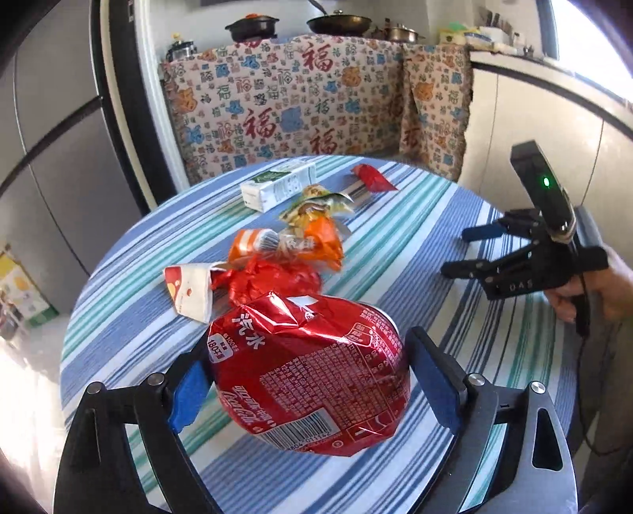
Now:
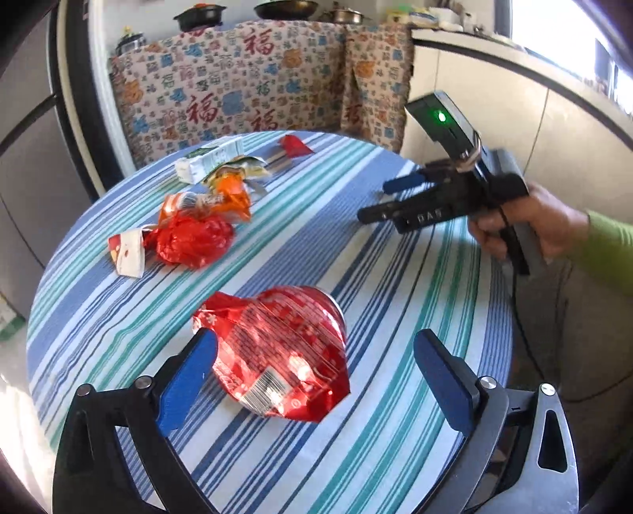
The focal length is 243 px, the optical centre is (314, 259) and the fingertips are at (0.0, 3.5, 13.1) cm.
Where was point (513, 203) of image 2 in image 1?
[593, 273]
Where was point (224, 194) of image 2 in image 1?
[315, 241]
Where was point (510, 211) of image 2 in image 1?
[589, 280]
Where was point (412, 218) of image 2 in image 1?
[504, 285]
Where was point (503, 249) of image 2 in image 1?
[572, 313]
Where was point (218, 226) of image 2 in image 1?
[308, 278]
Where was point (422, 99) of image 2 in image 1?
[528, 157]
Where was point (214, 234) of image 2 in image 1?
[303, 288]
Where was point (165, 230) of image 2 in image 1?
[241, 274]
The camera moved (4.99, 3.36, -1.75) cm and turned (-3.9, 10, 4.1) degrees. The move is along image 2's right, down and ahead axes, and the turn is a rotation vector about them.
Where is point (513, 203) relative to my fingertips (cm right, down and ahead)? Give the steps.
Match in image 1: (593, 273)
Lens distortion: too large to triangulate
Depth ≈ 14.0 cm
Right of the camera ≈ 15.8 cm
Down from the camera ≈ -4.5 cm
From the fingertips = (right, down, depth) − fingertips = (15.8, -4.5, 14.0) − (0.0, 3.5, 13.1) = (15.8, -8.0, 0.9) cm
Would the fingertips close on that exact spot? no
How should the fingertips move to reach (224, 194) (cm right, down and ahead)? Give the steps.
Match in image 1: (315, 241)
Lens distortion: too large to triangulate
Depth ≈ 21.9 cm
Right of the camera ≈ -8.7 cm
Down from the camera ≈ -6.3 cm
From the fingertips = (right, down, depth) − fingertips = (-8.7, -6.3, 21.9) − (0.0, 3.5, 13.1) = (-8.7, -9.8, 8.8) cm
Would the fingertips close on that exact spot? no
